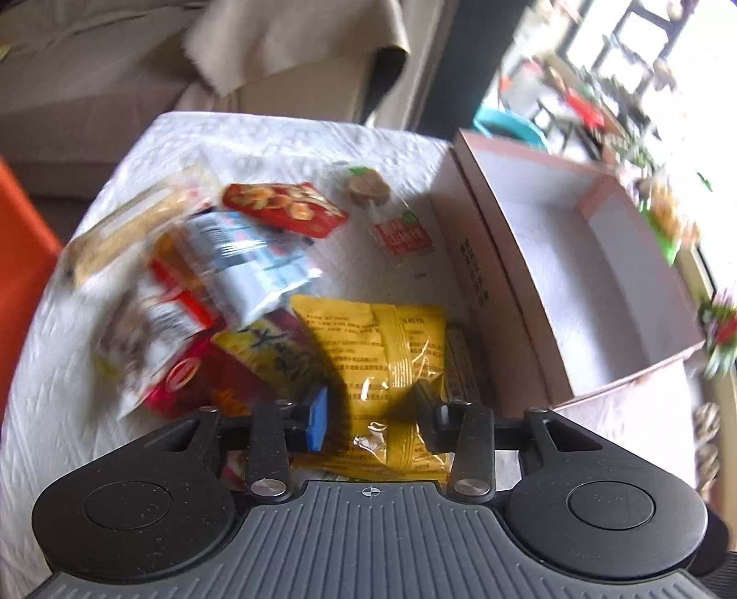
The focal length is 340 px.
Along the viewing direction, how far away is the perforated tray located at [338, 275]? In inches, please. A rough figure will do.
Not in the image

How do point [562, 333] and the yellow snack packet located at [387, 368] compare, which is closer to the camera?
The yellow snack packet located at [387, 368]

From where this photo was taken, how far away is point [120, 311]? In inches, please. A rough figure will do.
6 inches

